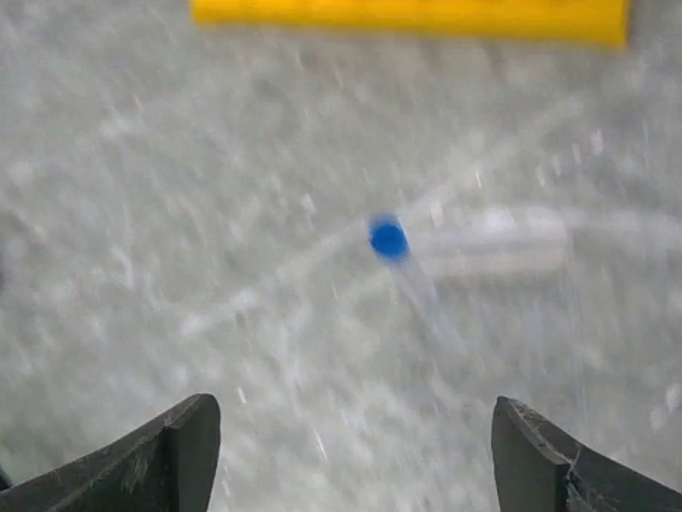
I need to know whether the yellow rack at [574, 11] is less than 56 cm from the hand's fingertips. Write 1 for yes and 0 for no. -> 1
